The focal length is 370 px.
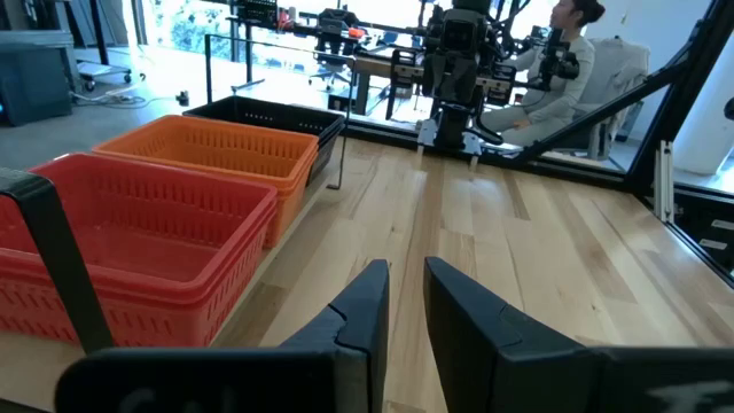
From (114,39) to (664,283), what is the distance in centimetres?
597.2

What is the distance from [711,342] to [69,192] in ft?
1.969

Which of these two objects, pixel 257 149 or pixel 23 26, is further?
pixel 23 26

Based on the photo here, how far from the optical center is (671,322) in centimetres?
40.0

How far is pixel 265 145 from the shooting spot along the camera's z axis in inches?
14.44

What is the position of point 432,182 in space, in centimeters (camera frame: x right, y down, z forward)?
(10.9, -4.7, 64.6)

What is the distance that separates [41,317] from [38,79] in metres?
4.217

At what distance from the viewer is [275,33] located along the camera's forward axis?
359.5 centimetres

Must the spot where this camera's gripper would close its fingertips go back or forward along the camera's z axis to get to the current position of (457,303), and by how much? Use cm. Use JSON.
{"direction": "back", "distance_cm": 3.4}

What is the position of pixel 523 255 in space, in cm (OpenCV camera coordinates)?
(19.8, 5.8, 47.7)

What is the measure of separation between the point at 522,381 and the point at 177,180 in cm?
27.8

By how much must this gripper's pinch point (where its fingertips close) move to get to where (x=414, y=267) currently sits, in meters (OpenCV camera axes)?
(0.040, 0.047, 0.311)

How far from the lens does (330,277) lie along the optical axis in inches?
15.21

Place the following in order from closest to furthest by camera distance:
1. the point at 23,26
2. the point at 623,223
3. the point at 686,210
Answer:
the point at 623,223
the point at 686,210
the point at 23,26

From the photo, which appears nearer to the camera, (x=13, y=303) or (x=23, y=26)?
(x=13, y=303)

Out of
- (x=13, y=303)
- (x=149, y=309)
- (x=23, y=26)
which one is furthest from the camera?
(x=23, y=26)

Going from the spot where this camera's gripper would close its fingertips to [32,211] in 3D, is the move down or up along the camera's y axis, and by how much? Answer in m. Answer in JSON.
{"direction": "up", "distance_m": 0.019}

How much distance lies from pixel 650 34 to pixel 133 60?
5721 mm

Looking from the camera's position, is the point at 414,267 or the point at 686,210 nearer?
the point at 414,267

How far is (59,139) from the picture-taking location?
2.942 metres

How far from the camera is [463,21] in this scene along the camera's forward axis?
520 mm

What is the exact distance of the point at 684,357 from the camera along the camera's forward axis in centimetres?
3.5

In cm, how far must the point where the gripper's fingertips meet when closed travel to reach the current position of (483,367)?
4.8

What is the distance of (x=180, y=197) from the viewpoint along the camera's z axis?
27.7 centimetres

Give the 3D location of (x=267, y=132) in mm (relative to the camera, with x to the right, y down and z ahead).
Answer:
(-100, -76, 363)

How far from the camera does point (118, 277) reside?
16.9 centimetres

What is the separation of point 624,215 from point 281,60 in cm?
363.3
